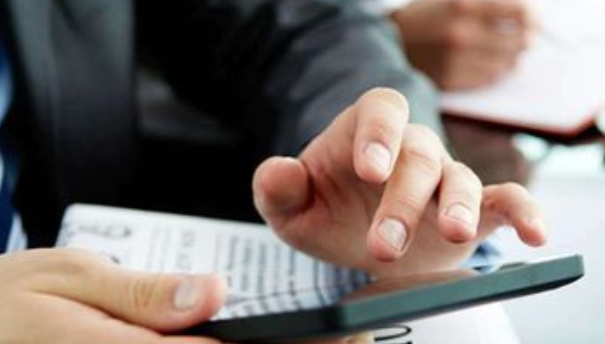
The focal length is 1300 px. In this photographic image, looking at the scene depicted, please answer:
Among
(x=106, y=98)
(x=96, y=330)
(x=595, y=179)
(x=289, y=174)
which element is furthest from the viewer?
(x=106, y=98)

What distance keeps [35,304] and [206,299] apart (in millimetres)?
87

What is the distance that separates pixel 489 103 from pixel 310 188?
41cm

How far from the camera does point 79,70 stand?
3.96 ft

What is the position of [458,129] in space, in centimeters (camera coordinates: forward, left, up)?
(118, -14, 4)

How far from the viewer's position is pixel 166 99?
4.77ft

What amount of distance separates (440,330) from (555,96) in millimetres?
557

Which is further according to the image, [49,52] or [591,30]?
[591,30]

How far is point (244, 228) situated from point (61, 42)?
0.37 meters

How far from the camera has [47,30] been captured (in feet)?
3.79

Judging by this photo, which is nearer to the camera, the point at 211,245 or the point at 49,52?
the point at 211,245

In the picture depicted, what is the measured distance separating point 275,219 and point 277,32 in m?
0.41

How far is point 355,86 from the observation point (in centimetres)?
109

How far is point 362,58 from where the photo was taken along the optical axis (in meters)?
1.13

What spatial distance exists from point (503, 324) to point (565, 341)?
0.05 m

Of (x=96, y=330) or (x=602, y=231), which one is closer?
(x=96, y=330)

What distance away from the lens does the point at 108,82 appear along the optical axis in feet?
4.08

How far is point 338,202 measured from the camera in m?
0.85

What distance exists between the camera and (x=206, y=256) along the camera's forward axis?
2.75 feet

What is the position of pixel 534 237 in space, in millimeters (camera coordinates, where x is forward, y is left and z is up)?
(736, -133, -37)

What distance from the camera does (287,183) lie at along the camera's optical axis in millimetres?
817

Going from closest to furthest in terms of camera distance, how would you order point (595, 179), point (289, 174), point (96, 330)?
point (96, 330) → point (289, 174) → point (595, 179)

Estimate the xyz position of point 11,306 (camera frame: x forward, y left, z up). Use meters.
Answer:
(0.61, 0.13, -0.06)
